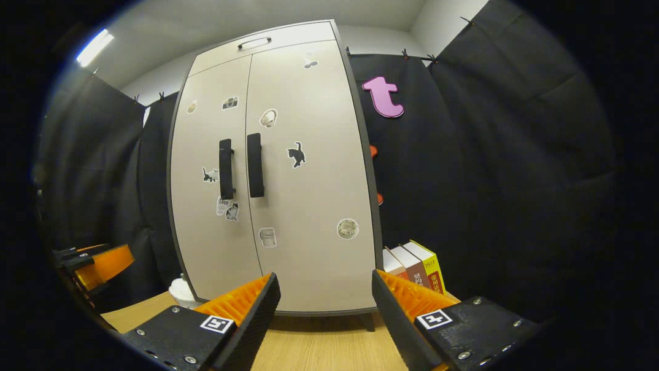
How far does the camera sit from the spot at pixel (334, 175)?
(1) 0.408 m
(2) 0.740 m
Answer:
1
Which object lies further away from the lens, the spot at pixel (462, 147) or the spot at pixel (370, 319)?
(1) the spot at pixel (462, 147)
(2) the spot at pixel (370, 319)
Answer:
1
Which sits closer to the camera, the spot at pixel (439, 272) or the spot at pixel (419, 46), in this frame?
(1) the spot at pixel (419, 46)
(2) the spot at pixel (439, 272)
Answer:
2
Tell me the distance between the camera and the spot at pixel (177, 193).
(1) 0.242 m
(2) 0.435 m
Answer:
2
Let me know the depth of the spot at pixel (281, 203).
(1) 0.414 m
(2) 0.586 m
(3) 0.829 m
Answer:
1
